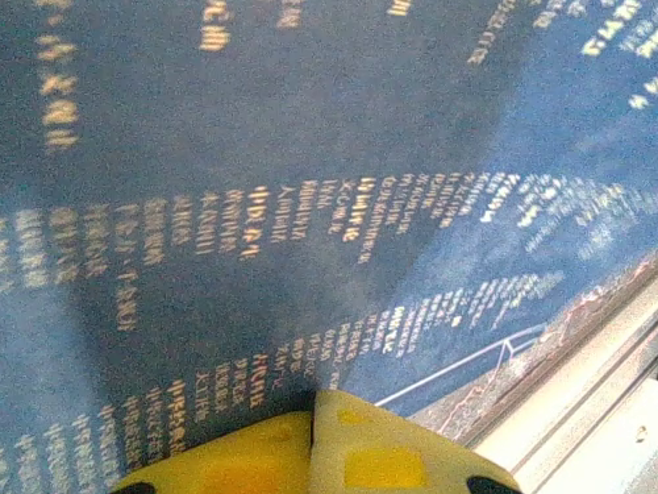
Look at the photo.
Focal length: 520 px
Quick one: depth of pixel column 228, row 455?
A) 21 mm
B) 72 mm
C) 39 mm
B) 72 mm
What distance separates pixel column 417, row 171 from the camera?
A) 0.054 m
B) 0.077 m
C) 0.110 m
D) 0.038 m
B) 0.077 m
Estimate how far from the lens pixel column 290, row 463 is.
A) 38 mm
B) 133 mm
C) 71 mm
C) 71 mm
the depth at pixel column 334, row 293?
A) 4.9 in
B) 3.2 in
B) 3.2 in
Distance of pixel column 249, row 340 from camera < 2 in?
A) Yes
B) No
B) No
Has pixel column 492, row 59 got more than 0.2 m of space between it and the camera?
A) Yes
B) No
B) No
